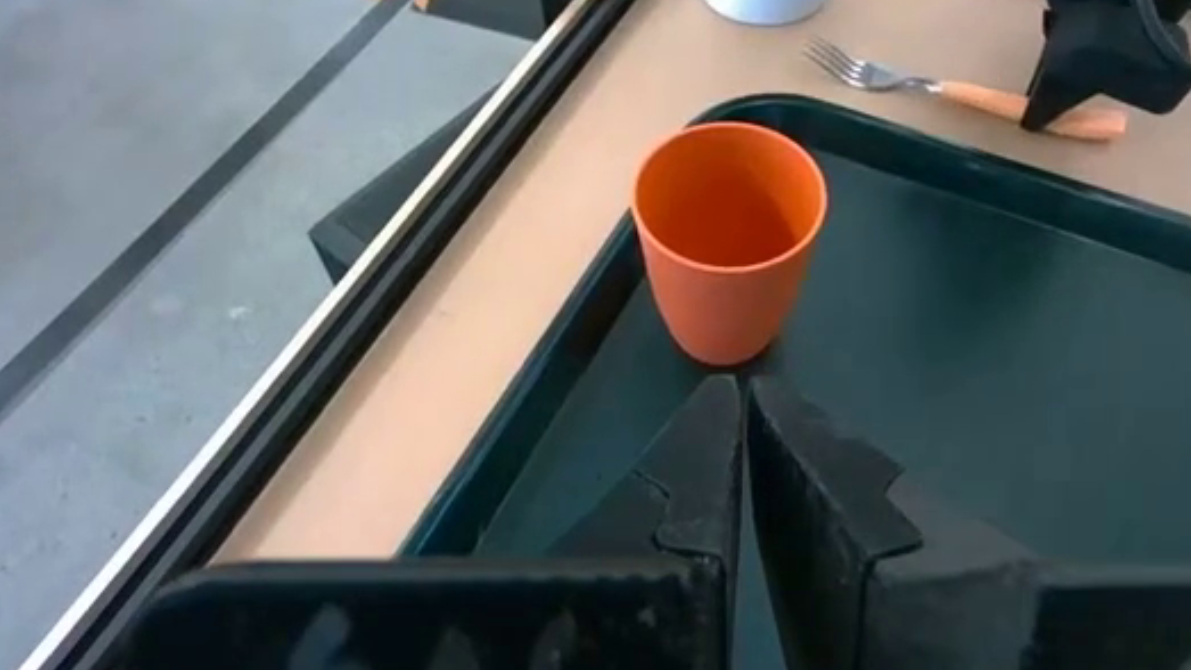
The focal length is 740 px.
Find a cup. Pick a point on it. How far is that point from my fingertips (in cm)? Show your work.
Where the fingertips would meet: at (745, 407), depth: about 11.0 cm
Cup: at (727, 183), depth: about 34.0 cm
Forward = object depth - fingertip depth = 34.0 - 11.0 = 23.0 cm
Right of the fingertips: about 1.3 cm
Down from the fingertips: about -6.3 cm
Straight-line distance = sqrt(forward^2 + right^2 + down^2) = sqrt(23.0^2 + 1.3^2 + (-6.3)^2) = 23.9 cm
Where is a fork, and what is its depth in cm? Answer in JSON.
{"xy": [1087, 124], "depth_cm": 45.4}
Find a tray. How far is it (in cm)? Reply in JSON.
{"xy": [1091, 361], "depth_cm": 37.5}
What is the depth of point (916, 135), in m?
0.432
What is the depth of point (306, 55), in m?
1.960
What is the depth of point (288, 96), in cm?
188.0
